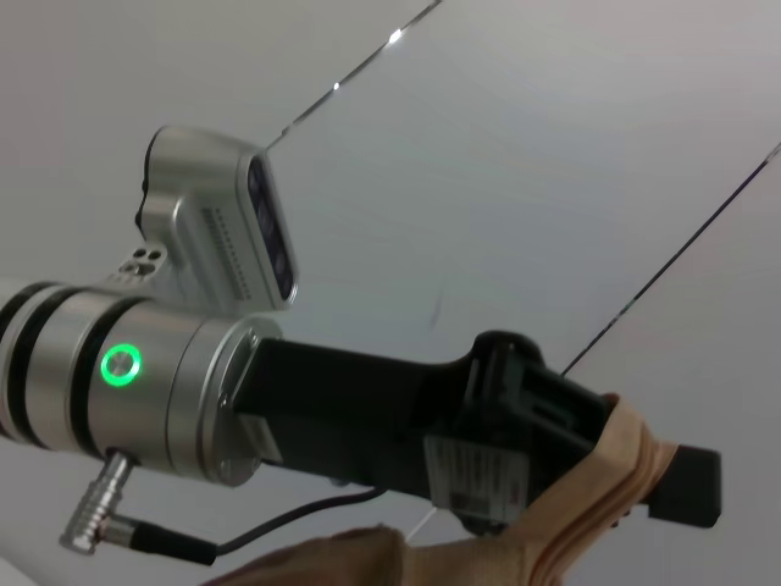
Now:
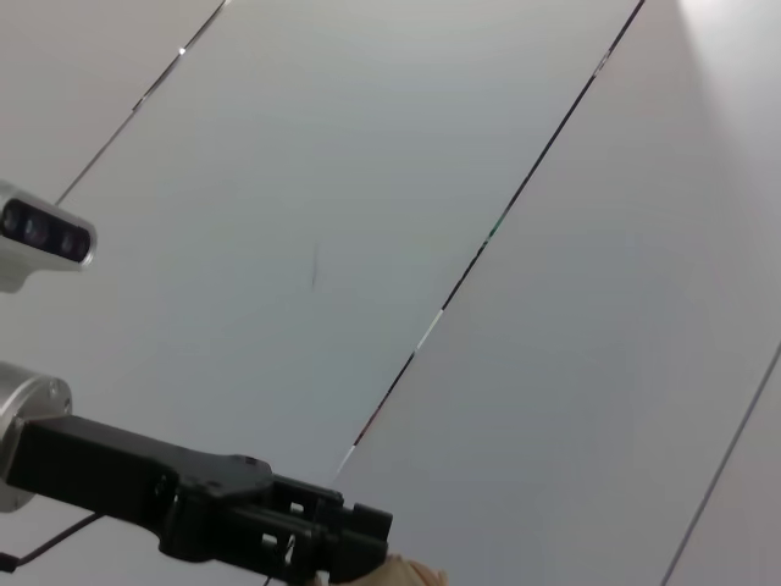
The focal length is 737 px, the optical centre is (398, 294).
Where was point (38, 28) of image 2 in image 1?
[205, 45]
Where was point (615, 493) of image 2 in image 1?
out of view
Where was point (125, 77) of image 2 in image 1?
[277, 103]
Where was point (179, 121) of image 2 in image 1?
[321, 153]
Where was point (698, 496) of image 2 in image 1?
out of view
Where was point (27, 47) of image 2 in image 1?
[191, 61]
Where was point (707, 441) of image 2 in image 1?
out of view
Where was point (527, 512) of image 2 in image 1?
out of view
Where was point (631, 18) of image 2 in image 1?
out of view
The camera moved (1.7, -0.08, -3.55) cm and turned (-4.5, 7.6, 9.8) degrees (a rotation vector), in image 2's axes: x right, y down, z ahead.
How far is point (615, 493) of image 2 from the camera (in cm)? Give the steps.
Match in image 1: out of view, so can't triangulate
Depth by eye ≈ 67.5 cm
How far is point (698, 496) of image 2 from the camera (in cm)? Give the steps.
Match in image 1: out of view, so can't triangulate
Depth by eye ≈ 63.1 cm
